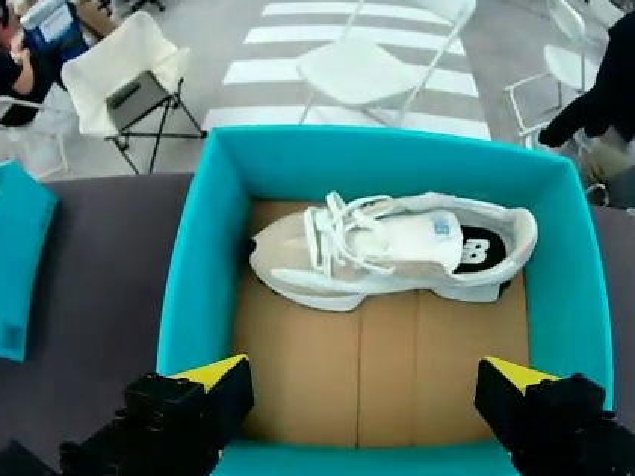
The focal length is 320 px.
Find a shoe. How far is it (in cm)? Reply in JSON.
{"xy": [339, 253], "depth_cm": 27.8}
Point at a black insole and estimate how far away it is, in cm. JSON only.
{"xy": [484, 248], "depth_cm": 33.3}
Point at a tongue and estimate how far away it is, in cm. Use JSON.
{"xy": [430, 236], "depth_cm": 28.3}
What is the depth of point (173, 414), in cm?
6.1
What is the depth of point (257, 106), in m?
1.475
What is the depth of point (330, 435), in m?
0.296
